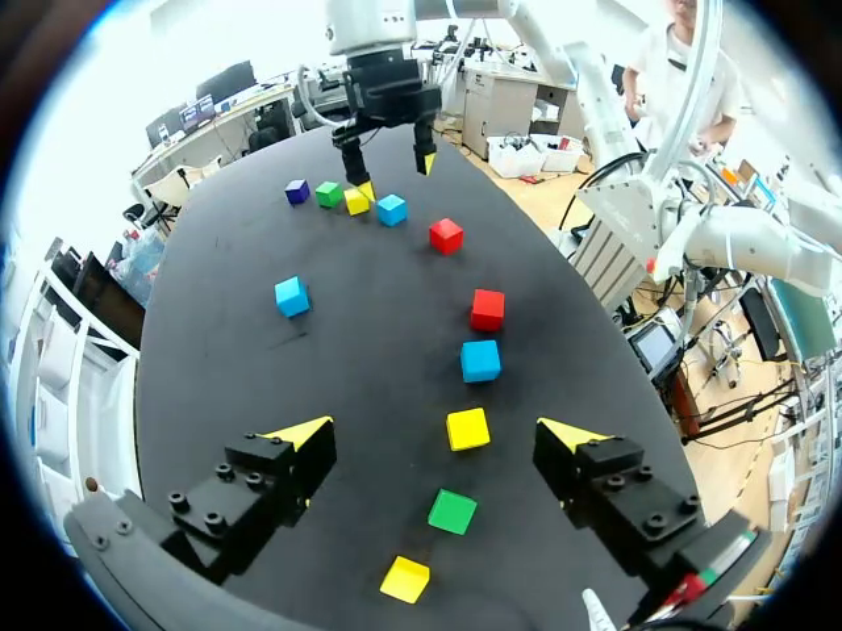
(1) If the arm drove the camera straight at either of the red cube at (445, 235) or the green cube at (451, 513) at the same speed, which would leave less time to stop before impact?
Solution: the green cube
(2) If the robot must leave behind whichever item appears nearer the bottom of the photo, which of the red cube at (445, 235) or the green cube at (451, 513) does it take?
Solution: the red cube
